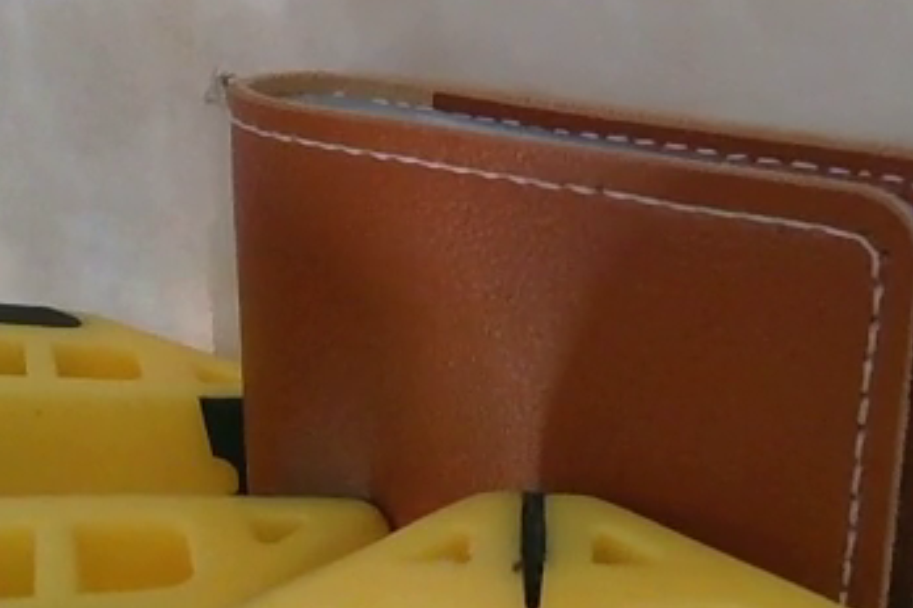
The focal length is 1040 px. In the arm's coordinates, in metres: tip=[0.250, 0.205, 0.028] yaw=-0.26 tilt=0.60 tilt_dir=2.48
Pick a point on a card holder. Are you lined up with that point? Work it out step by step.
Card holder: pixel (728, 334)
Going straight down, the gripper lands at: (639, 456)
Offset right in the image ≈ 0.015 m
Offset up in the image ≈ 0.024 m
Image right, in the arm's axes = (cos(yaw), sin(yaw)) = (cos(-0.26), sin(-0.26)) = (0.966, -0.257)
Image up, in the arm's axes = (-sin(yaw), cos(yaw)) = (0.257, 0.966)
Move = offset right × image right + offset up × image up = 0.015 × (0.966, -0.257) + 0.024 × (0.257, 0.966) = (0.021, 0.019) m
Goal = tip + move = (0.250, 0.205) + (0.021, 0.019) = (0.271, 0.224) m
Distance to move = √(0.021² + 0.019²) = 0.028 m
Lined up (within 0.02 m)? 0.028 ≥ 0.02, so no
